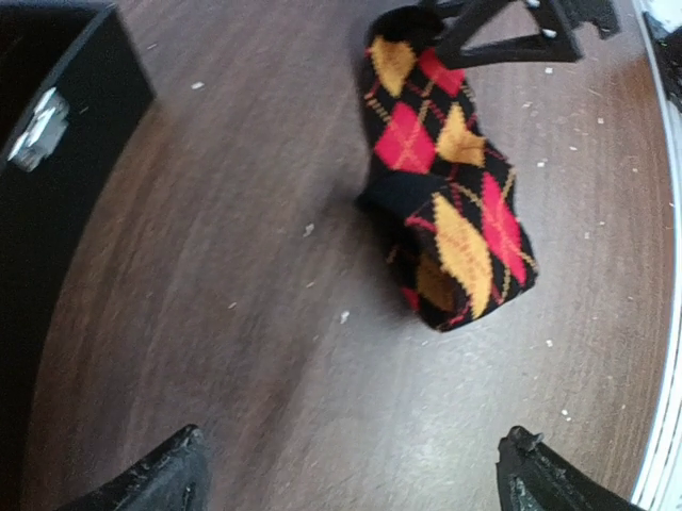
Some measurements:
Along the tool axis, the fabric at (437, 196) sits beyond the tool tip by 93 mm.
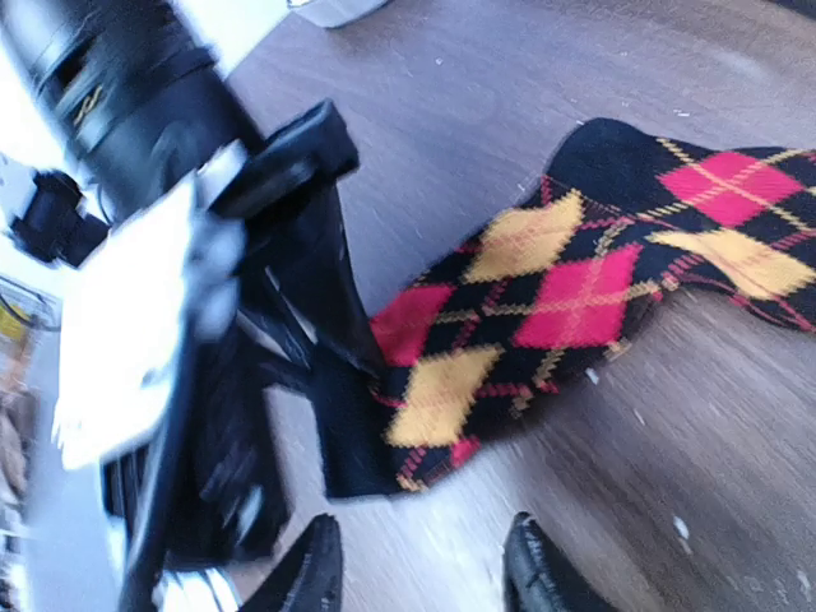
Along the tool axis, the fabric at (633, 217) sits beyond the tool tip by 82 mm.
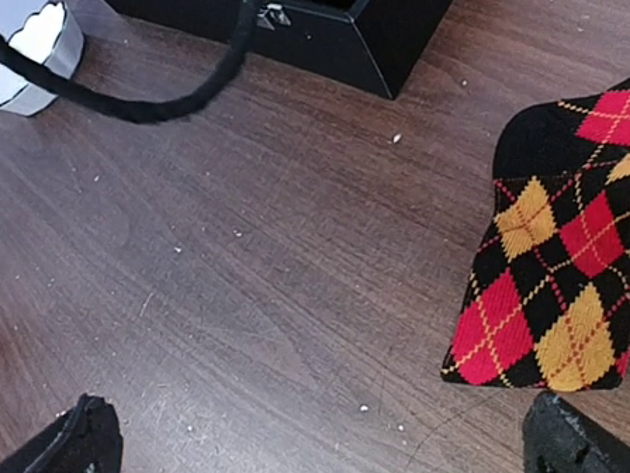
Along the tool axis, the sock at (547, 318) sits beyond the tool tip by 73 mm.
